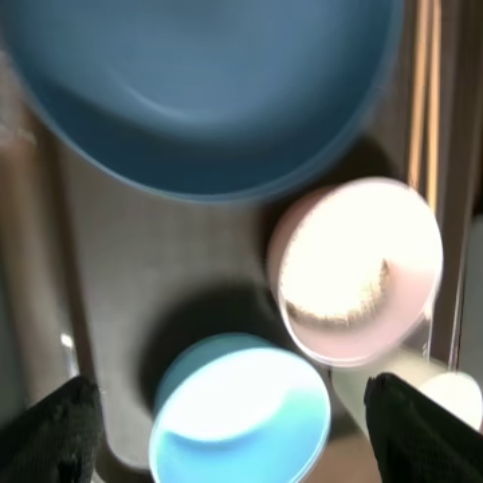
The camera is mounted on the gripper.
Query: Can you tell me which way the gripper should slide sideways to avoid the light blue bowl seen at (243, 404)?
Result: Left.
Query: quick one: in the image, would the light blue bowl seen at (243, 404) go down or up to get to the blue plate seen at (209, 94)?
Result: Up.
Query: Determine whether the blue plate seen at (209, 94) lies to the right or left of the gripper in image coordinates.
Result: Left.
